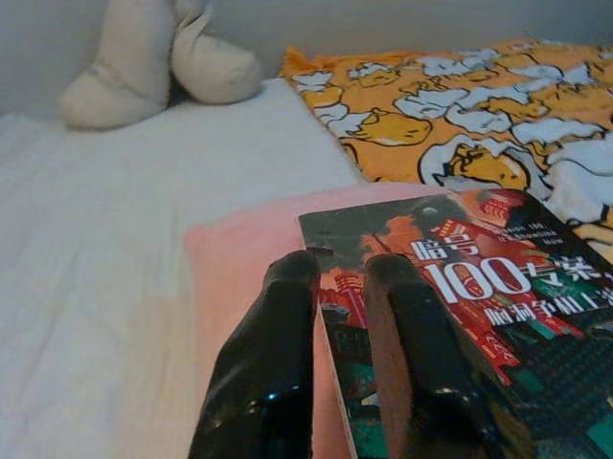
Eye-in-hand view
1. cushion visible?
yes
2. Checking: how far is the spot at [265, 156] from the book near [499, 297]? A rough figure will do. Tell me briefly. It may not be in the frame, in which case answer 'missing'.
Measured point to point, the spot at [265, 156] and the book near [499, 297] are 0.53 metres apart.
